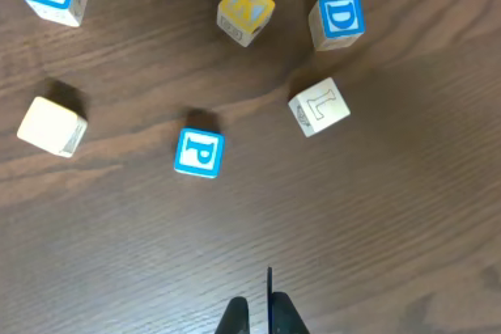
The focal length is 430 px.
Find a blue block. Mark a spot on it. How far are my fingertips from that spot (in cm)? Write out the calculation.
Where the fingertips would meet: at (249, 332), depth: about 9.5 cm
Blue block: at (199, 152), depth: about 29.3 cm
Forward = object depth - fingertip depth = 29.3 - 9.5 = 19.8 cm
Right of the fingertips: about -3.5 cm
Down from the fingertips: about -5.1 cm
Distance = sqrt(forward^2 + right^2 + down^2) = sqrt(19.8^2 + (-3.5)^2 + (-5.1)^2) = 20.7 cm
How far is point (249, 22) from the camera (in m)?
0.303
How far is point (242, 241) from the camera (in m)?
0.325
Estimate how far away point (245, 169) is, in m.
0.328
